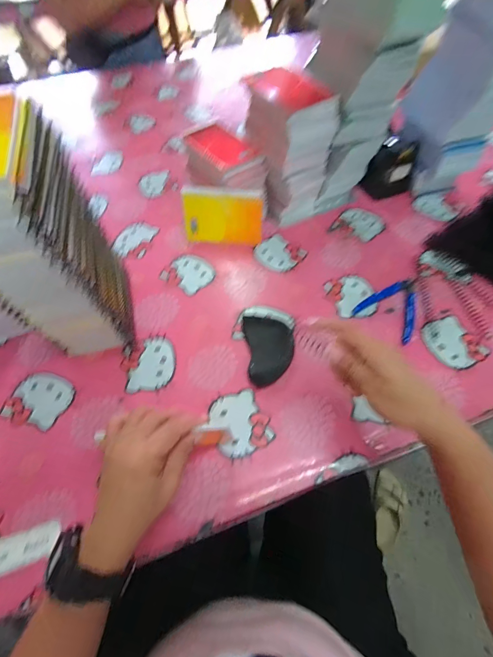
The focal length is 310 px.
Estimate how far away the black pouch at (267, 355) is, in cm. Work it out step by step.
Opposite edges: (261, 315), (261, 388)
Real size ≈ 10.2 cm
Apparent size = 388 − 315 = 73 px
Depth = focal length × real size / apparent size = 310 × 10.2 / 73 = 43.3 cm
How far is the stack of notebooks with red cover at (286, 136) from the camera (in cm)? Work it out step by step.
Opposite edges: (285, 68), (288, 225)
Real size ≈ 26.6 cm
Apparent size = √((288 − 285)² + (225 − 68)²) = 157 px
Depth = focal length × real size / apparent size = 310 × 26.6 / 157 = 52.5 cm
